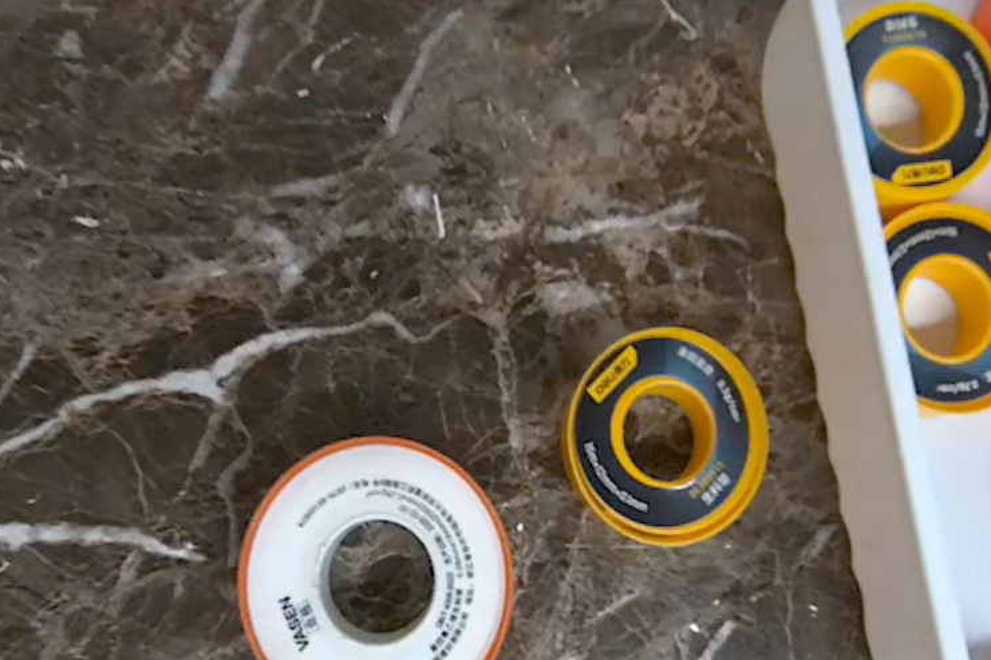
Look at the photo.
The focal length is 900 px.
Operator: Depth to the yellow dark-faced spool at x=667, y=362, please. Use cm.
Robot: 25.1 cm
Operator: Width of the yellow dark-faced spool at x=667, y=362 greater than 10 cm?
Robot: nope
